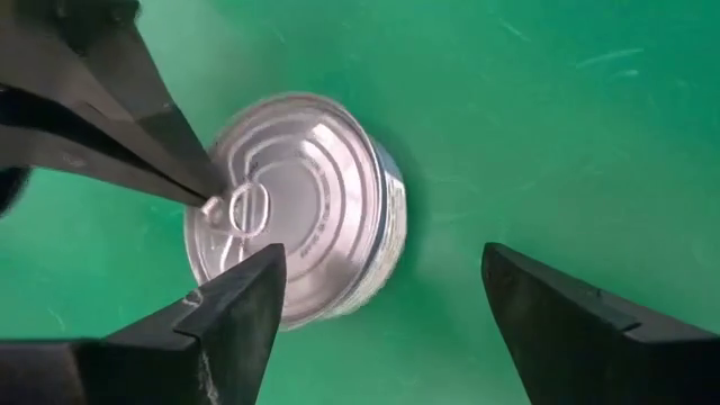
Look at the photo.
<question>I'm wondering how far the spot at column 612, row 118 is from the can near column 299, row 208. (in cm) Format: JSON</question>
<answer>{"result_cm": 11.6}</answer>
<question>I'm wondering how far the spot at column 390, row 308 is from the spot at column 351, row 182. (in cm) Format: JSON</question>
<answer>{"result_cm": 5.3}</answer>
<question>I'm wondering how far the spot at column 360, row 221 is from the spot at column 600, row 43. (in cm) Format: JSON</question>
<answer>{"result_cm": 11.0}</answer>
<question>I'm wondering how far the spot at column 505, row 19 is from the spot at column 651, row 338. (in cm) Format: JSON</question>
<answer>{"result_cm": 13.3}</answer>
<question>The spot at column 390, row 308 — depth in cm? Format: JSON</question>
<answer>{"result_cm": 14.6}</answer>
